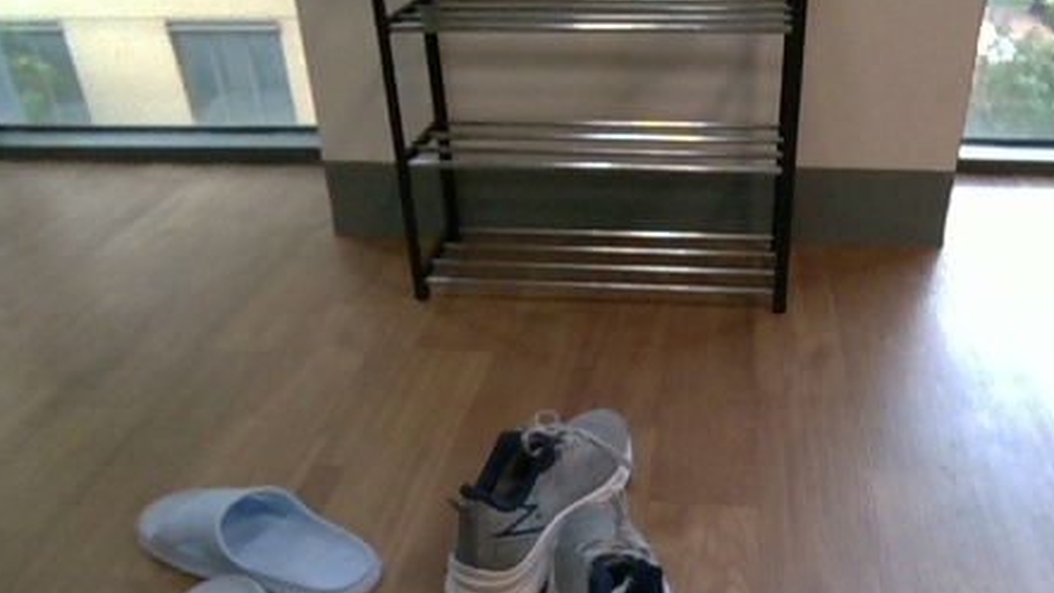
Q: Length of the slipper at (256, 534) (longest side), in meters? Just the number.
A: 0.231
Q: Which is farther from the spot the photo was taken from, the sneaker at (553, 467) or the rack at (474, 259)?
A: rack
